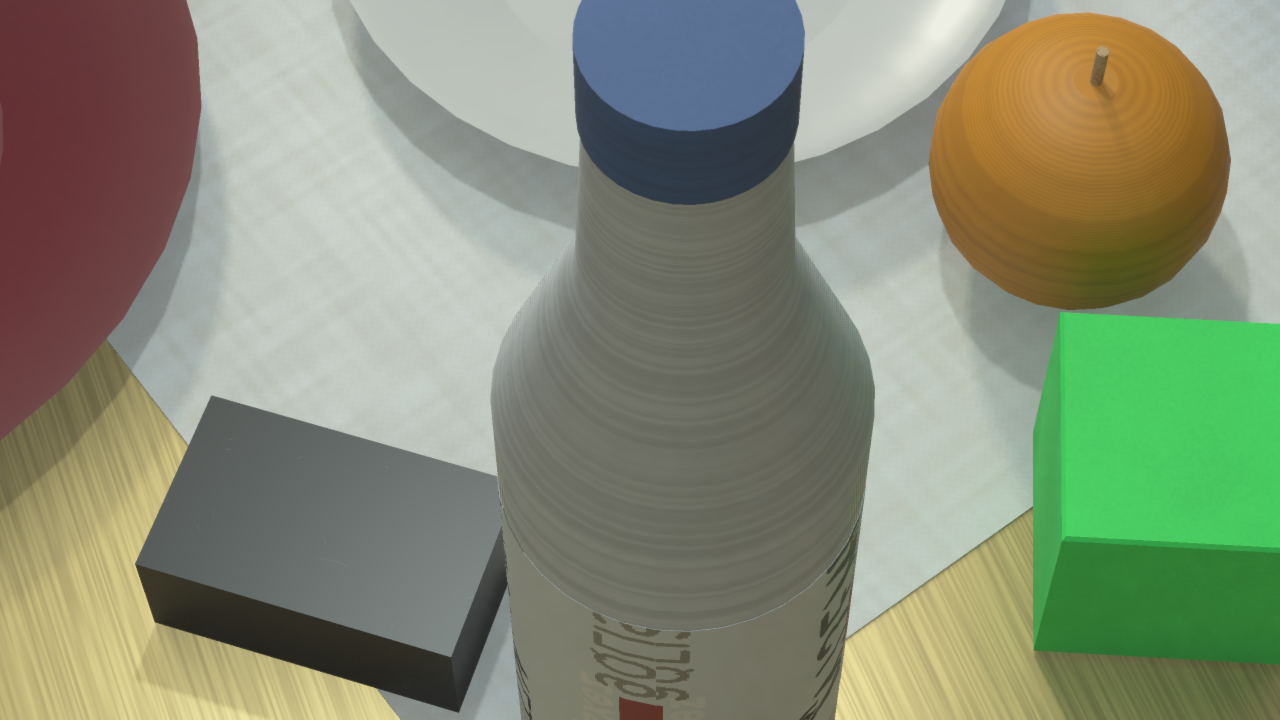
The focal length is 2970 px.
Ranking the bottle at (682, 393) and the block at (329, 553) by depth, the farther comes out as the block.
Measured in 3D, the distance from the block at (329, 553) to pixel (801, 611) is 12.9 centimeters.
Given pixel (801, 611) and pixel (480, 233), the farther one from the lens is pixel (480, 233).
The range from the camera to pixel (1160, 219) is 59.2 centimeters.
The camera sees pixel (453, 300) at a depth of 63.4 centimeters.
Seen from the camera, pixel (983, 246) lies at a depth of 60.4 centimeters.
